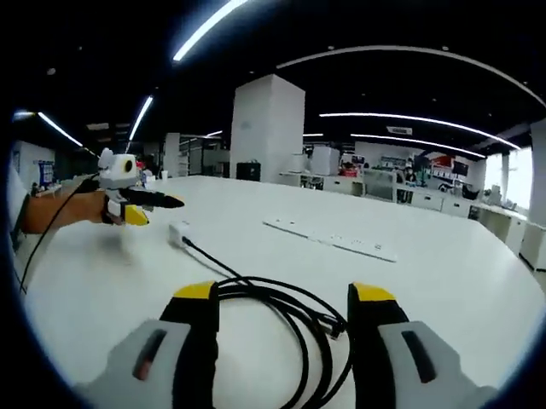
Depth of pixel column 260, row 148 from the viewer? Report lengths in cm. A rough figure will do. 305 cm
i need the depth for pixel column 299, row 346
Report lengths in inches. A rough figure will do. 5 in
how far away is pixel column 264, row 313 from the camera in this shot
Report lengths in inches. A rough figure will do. 6 in
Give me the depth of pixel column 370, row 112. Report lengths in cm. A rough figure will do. 405 cm
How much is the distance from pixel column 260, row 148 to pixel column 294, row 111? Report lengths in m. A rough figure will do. 1.14 m
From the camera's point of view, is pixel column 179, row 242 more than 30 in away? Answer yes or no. No
